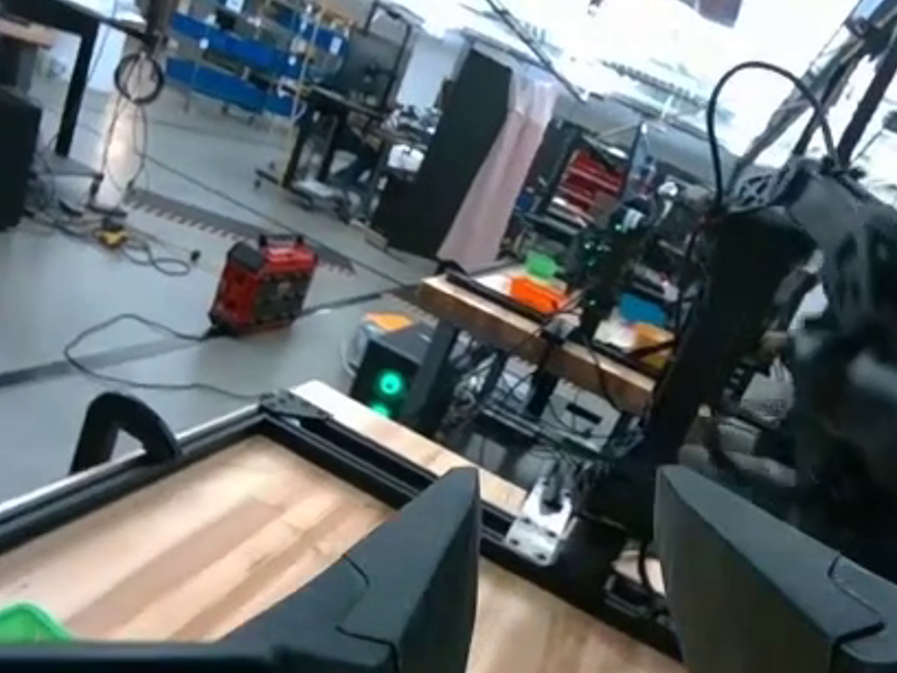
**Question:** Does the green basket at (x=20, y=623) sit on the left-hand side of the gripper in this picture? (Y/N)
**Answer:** Y

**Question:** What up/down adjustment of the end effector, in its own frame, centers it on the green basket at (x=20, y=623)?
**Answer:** down: 0.191m

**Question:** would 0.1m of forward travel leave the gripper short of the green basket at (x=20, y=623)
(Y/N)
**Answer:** Y

